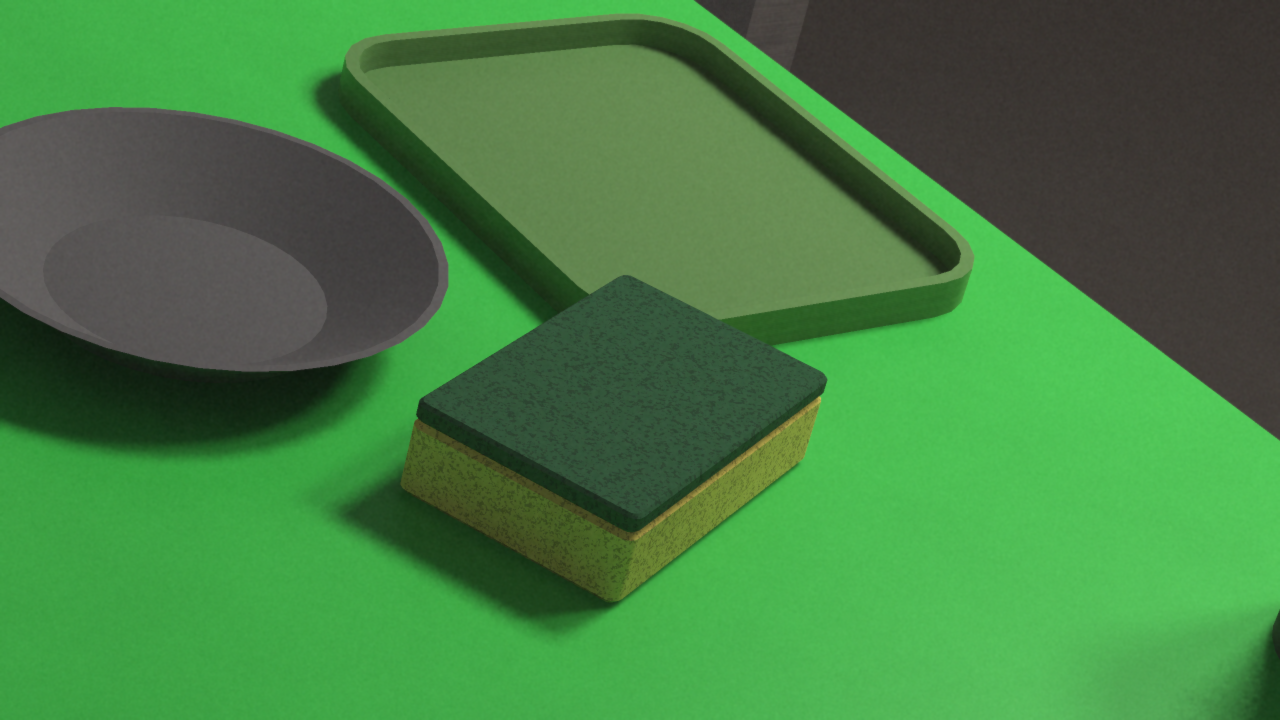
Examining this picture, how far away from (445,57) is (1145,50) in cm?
186.2

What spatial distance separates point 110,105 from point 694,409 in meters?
0.249

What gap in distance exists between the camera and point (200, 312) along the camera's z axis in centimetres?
91.3

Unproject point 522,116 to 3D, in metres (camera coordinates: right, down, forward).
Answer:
(-0.040, -0.082, 1.070)

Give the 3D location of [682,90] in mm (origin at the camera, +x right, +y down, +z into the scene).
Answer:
(15, -95, 1116)

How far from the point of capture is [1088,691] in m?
0.858

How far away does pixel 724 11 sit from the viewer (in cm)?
253.4

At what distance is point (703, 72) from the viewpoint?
113.3 centimetres

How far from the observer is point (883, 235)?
105.5cm

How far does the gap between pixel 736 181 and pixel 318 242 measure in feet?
0.563

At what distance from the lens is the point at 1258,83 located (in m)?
2.864

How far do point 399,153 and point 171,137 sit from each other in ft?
0.288

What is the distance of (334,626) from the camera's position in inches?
31.71

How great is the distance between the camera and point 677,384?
34.97 inches

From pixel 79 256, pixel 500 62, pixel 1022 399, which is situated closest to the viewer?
pixel 79 256

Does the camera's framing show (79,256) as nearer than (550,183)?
Yes

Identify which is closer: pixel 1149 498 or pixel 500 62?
pixel 1149 498
